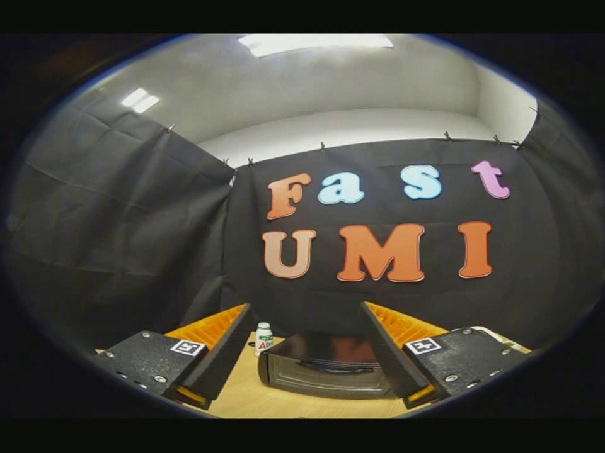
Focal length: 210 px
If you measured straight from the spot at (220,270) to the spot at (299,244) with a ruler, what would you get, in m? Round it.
0.57 m.
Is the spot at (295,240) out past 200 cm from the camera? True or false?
False.
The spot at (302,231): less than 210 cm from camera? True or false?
True.
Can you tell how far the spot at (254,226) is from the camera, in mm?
1135 mm.
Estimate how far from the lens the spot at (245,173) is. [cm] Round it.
128 cm.
